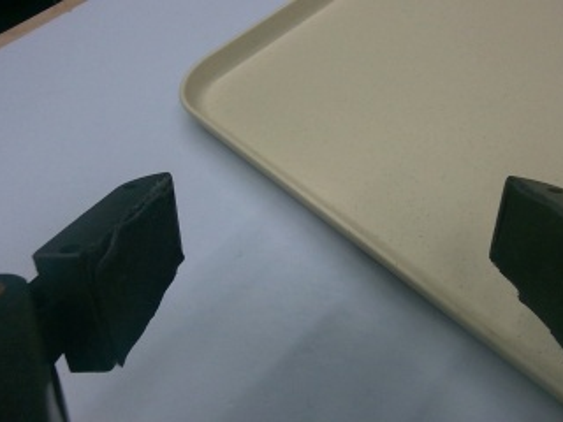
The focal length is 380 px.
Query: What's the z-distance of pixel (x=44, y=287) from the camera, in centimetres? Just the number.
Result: 7.0
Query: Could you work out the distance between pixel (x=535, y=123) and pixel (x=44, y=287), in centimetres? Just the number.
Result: 18.7
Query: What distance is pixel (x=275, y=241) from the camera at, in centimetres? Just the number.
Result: 16.3
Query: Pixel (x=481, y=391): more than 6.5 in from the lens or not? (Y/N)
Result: N
